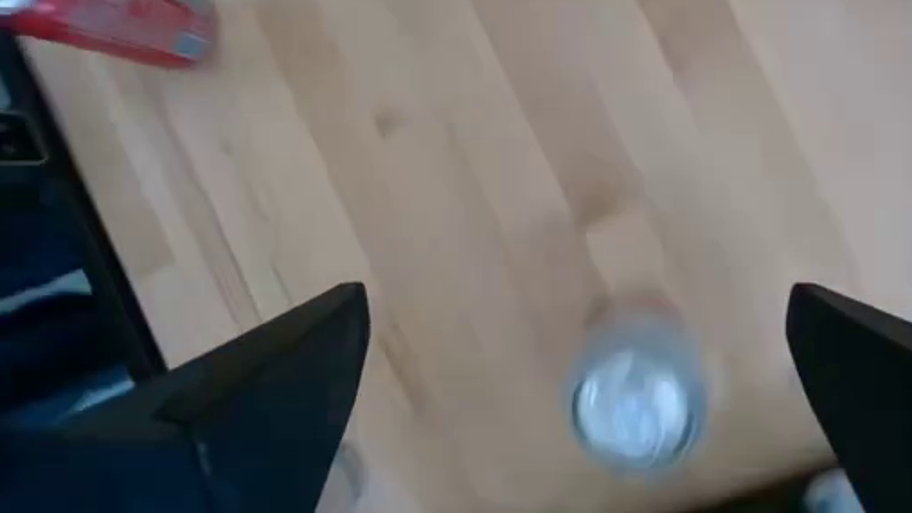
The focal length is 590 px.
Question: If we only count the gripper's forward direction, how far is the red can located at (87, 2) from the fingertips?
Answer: Around 24.3 centimeters

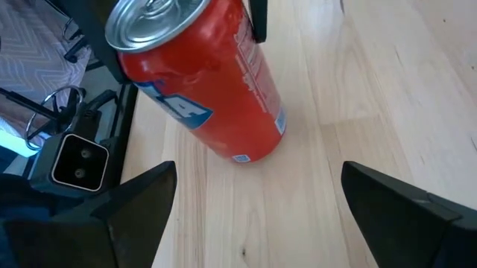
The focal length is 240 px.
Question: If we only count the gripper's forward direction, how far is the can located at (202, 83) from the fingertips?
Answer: Around 1.4 centimeters

